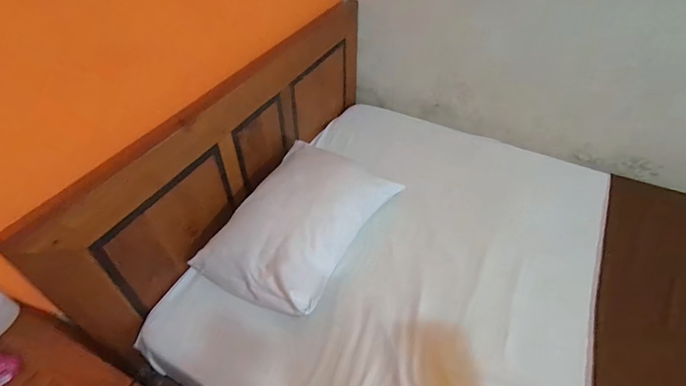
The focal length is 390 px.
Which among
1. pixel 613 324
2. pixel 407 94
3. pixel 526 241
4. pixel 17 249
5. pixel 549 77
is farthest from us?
pixel 407 94

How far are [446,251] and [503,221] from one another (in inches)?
8.54

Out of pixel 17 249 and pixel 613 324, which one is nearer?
pixel 17 249

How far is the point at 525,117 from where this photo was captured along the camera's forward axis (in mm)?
1417

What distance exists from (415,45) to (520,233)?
0.807 metres

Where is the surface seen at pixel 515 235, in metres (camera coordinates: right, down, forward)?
(0.507, 0.124, 1.134)

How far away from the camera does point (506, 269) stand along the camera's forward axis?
105.3 cm

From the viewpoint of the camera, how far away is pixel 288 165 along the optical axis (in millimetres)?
1192

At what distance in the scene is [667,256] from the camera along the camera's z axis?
103.5 centimetres

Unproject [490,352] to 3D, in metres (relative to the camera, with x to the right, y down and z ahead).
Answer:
(0.343, 0.371, 0.897)

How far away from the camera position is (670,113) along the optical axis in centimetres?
121.3

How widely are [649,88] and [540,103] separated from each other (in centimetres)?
30.8

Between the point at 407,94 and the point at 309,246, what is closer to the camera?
the point at 309,246

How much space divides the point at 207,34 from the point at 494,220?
1035 mm

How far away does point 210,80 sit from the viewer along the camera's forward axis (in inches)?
50.10

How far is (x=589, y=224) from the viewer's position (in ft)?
3.795

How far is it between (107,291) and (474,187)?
1.093m

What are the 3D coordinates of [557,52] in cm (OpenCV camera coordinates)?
(71.6, -47.0, 129.0)

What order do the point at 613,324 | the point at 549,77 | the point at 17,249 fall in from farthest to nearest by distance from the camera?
the point at 549,77, the point at 613,324, the point at 17,249

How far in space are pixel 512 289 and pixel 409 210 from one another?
1.249ft

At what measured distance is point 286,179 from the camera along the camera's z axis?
1116mm

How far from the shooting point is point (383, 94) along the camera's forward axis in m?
1.617

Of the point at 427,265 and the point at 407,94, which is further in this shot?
the point at 407,94
